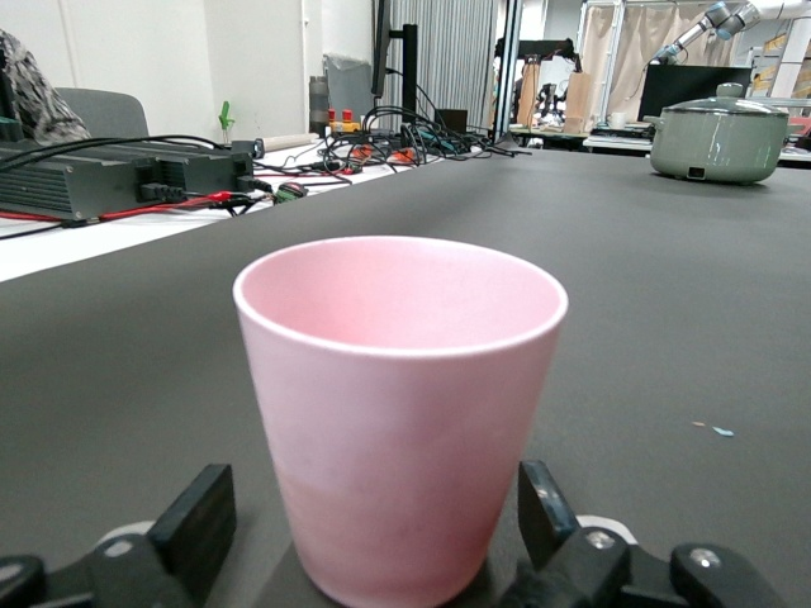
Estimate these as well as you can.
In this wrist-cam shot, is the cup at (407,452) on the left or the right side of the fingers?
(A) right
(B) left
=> A
